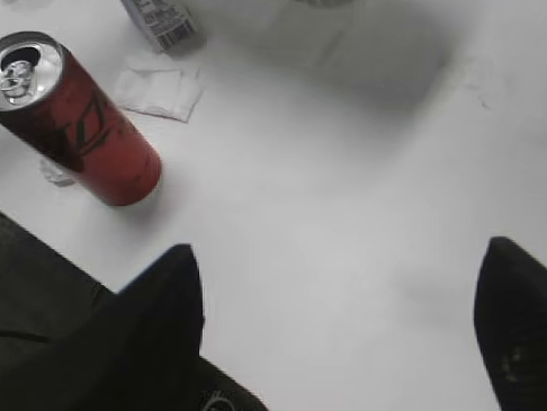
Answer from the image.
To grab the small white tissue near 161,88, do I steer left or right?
That's left.
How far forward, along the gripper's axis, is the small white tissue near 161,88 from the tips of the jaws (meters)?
0.352 metres along the approach axis.
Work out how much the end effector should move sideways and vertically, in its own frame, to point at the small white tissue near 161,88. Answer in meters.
You'd move 0.142 metres to the left and 0.054 metres down.
